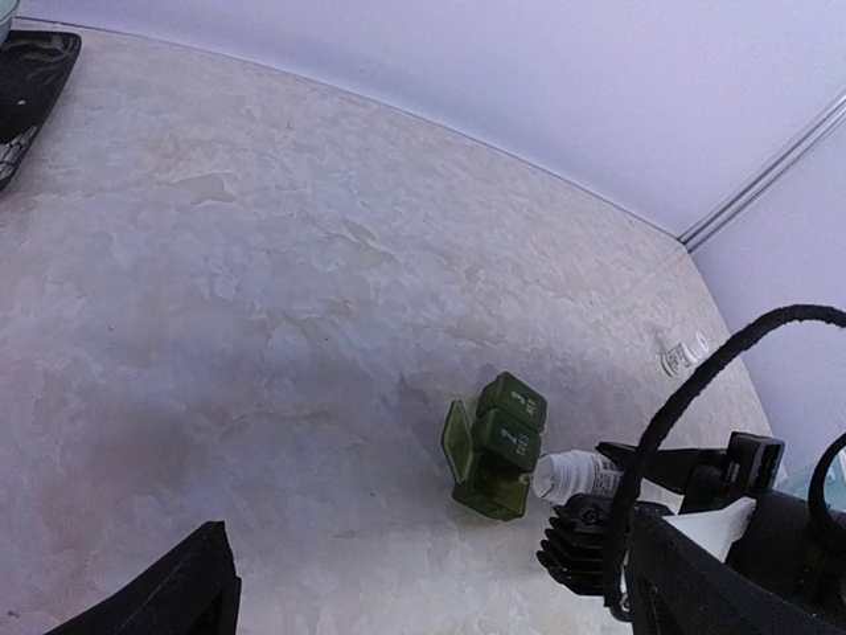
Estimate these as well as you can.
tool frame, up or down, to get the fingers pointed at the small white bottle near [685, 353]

Down

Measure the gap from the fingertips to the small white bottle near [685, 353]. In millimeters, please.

Approx. 448 millimetres

